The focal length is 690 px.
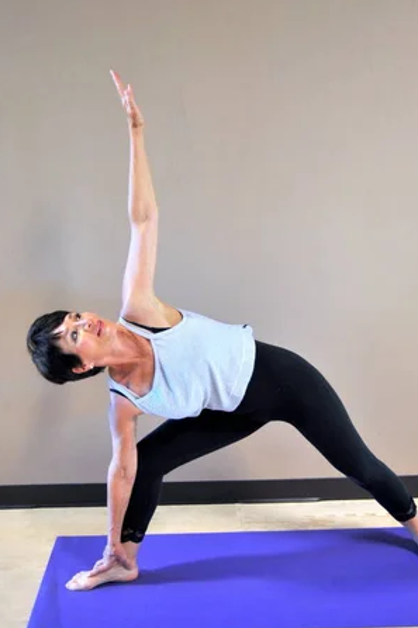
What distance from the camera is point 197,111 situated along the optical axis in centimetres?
279

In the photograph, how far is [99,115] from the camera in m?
2.78

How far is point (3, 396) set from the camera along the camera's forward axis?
289 cm

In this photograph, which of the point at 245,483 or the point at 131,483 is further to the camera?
the point at 245,483

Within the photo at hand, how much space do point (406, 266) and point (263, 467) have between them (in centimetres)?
104

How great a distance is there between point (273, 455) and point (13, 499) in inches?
44.6

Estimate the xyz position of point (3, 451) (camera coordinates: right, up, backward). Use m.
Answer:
(-0.87, -0.59, -2.91)

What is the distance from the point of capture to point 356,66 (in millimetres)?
2806

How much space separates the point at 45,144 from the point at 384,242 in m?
1.43

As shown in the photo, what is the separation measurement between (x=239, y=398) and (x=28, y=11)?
5.72 feet

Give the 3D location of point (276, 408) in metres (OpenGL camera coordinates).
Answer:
(0.22, -0.30, -2.21)

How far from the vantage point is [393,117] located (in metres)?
2.83

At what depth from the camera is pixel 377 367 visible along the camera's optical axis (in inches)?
116

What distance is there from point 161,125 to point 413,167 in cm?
103

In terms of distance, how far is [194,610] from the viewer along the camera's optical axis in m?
2.08

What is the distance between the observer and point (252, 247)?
2.86m

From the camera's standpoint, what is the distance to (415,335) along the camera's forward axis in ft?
9.63

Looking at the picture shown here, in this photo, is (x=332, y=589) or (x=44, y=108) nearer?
(x=332, y=589)

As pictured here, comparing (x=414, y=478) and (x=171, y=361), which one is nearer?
(x=171, y=361)

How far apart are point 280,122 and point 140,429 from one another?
1390 millimetres

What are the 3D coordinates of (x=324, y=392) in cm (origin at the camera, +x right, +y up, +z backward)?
(37, -26, -224)
